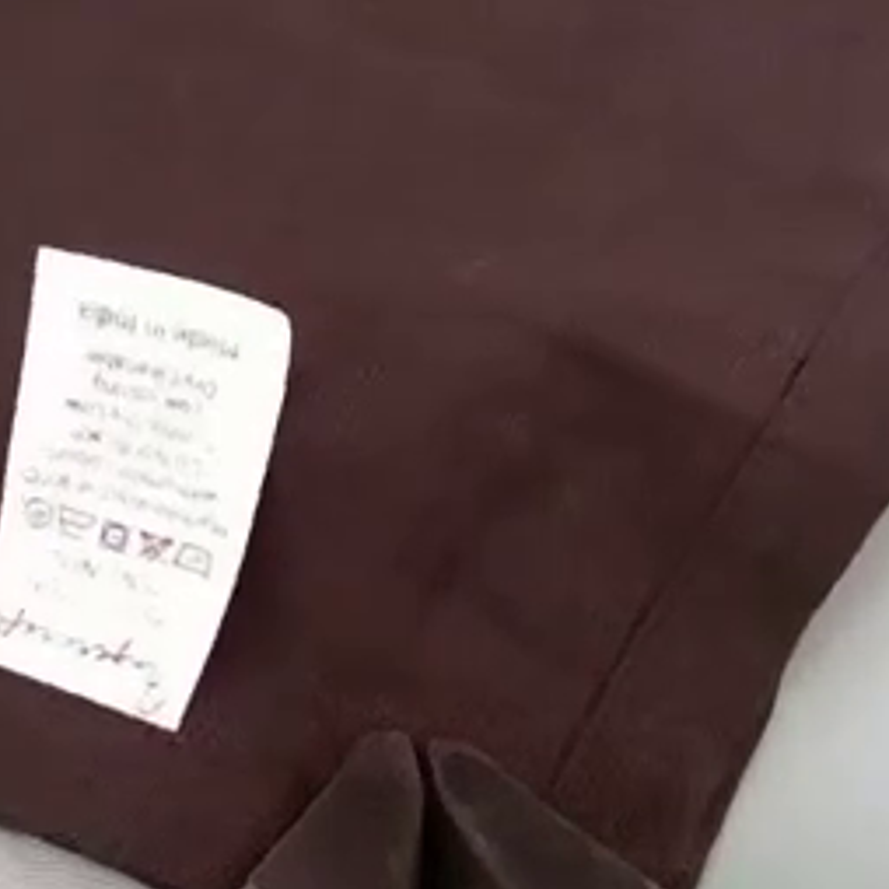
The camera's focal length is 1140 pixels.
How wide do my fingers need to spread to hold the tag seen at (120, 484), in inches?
1.1 inches

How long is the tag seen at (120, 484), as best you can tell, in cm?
4.9 centimeters

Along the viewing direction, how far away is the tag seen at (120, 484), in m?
0.127 meters

